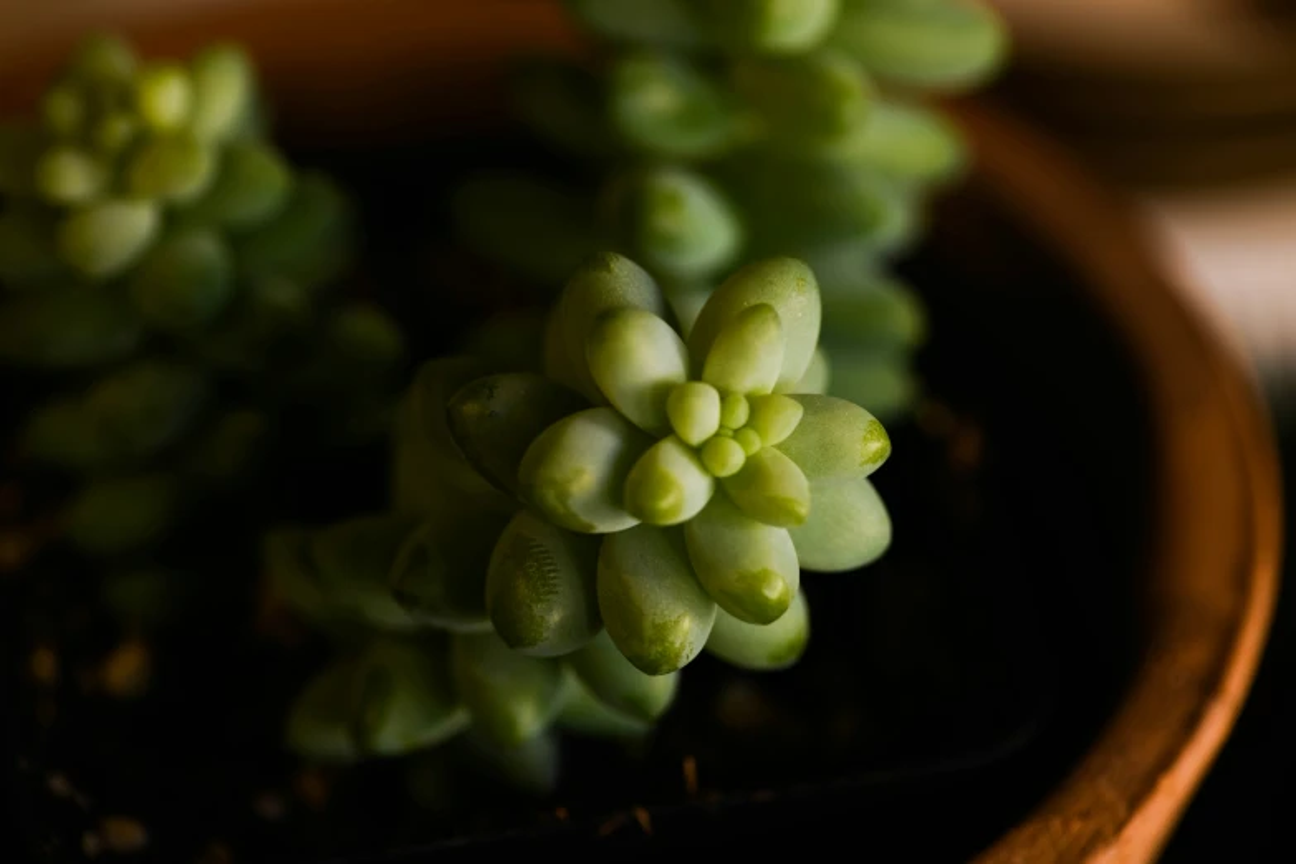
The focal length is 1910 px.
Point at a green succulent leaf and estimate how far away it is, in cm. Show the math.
Pixel: (652, 600)
Edges: (631, 528), (672, 671)
Size in pixels = sqrt((672 - 631)^2 + (671 - 528)^2) = 149 px
Actual size ≈ 1.8 cm
Distance = focal length * actual size / size in pixels = 1910 * 1.8 / 149 = 23.1 cm
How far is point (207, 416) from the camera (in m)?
0.31
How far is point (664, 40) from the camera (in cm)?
30.3
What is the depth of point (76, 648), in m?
0.31
